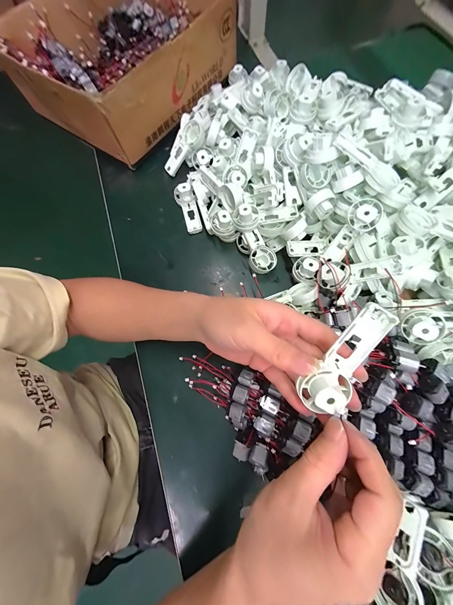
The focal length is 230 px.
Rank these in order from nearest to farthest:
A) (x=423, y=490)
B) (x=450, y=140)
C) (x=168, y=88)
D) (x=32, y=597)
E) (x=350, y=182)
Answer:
(x=32, y=597) < (x=423, y=490) < (x=350, y=182) < (x=450, y=140) < (x=168, y=88)

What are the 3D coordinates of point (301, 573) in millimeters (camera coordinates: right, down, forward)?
(43, 154, 131)

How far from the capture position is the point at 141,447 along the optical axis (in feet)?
1.305

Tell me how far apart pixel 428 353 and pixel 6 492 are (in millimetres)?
407

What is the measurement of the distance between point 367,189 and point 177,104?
378 millimetres

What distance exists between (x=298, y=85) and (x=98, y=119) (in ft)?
1.092

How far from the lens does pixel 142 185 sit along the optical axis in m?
0.431

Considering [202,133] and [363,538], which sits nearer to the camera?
[363,538]

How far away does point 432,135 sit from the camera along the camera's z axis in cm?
32.8

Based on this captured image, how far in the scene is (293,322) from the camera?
7.87 inches

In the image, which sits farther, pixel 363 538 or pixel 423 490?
pixel 423 490

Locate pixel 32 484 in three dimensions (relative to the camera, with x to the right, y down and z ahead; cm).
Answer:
(-17.4, 16.3, 20.6)

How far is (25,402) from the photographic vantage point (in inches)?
8.37

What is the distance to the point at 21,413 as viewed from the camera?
0.664 ft

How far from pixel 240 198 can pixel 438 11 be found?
80.9cm

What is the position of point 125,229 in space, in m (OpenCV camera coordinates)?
(-0.178, -0.129, 0.405)

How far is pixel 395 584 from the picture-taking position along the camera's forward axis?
0.209 metres

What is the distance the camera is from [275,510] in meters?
0.149

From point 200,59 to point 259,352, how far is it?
53.5 centimetres

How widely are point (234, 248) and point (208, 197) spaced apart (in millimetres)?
101

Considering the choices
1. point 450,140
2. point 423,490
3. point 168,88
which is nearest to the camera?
point 423,490

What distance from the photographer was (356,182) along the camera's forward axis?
289 millimetres
